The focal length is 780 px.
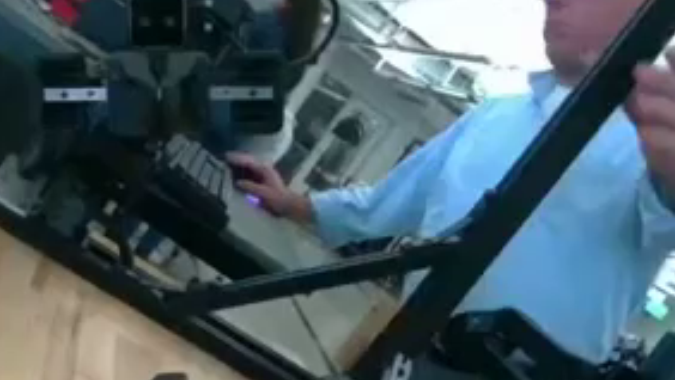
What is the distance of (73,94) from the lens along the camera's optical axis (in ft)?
1.923

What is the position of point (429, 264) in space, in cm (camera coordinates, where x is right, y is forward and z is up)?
(8.0, 73.3, -6.9)

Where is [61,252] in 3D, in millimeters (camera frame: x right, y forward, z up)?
(-240, 645, -53)

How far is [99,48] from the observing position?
604mm

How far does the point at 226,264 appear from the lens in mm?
859

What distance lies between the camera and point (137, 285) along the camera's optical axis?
677 mm

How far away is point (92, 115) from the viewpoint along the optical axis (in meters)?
0.609

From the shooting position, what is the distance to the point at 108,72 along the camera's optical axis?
1.908 feet

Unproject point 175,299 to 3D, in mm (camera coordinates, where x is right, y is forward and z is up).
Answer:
(-149, 698, -101)

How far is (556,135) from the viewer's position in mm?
711

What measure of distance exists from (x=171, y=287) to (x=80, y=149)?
0.515ft

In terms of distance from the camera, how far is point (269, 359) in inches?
29.32

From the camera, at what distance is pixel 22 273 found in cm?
57.2

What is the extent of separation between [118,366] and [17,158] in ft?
0.790
